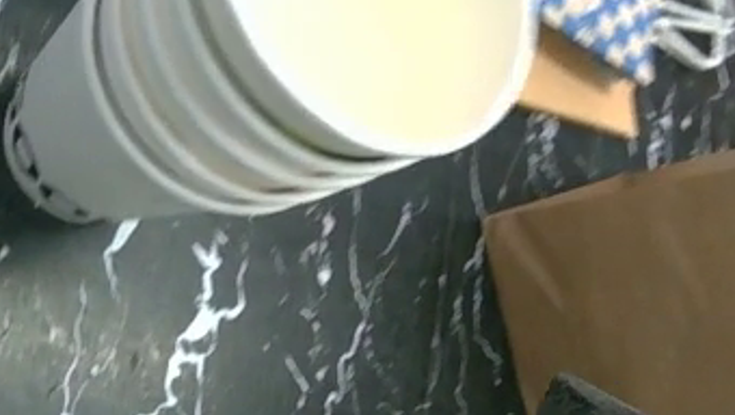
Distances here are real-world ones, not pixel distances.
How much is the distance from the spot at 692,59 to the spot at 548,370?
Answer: About 24.1 cm.
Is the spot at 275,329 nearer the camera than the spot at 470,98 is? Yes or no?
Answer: No.
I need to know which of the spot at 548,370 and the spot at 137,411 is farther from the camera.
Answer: The spot at 548,370.
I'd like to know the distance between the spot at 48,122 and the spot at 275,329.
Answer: About 14.6 cm.
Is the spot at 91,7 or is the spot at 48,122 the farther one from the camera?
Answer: The spot at 48,122.
